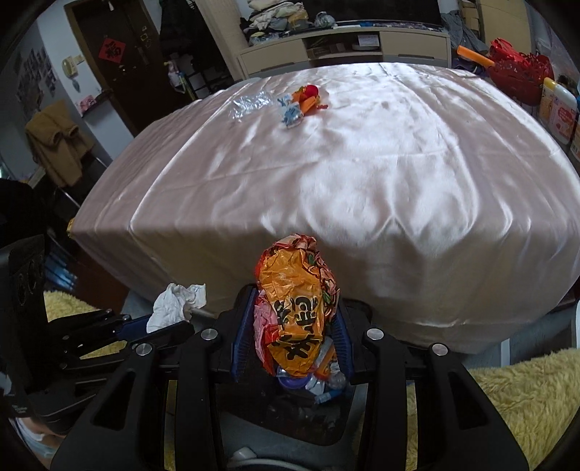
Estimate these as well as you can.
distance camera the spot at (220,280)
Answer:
That's 27.5cm.
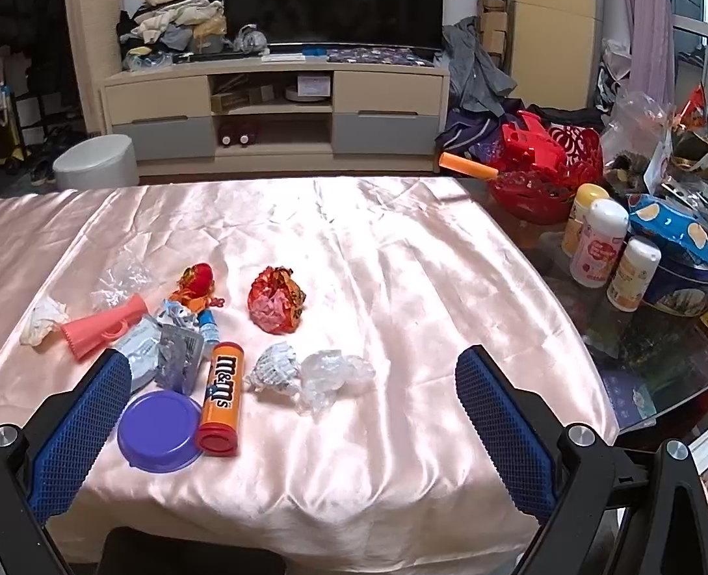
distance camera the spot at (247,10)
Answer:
That's 147.3cm.
